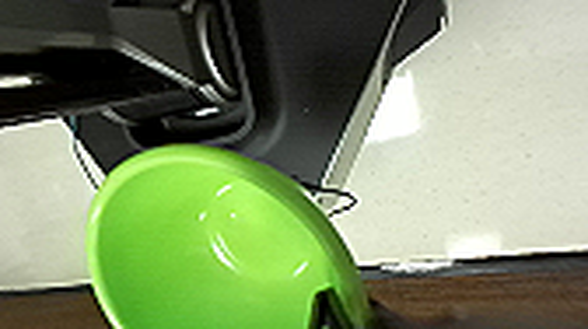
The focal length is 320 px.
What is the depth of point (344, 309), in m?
0.124
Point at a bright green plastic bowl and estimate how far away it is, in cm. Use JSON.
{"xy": [218, 253], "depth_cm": 17.8}
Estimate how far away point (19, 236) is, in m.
1.381
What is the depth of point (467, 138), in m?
0.672
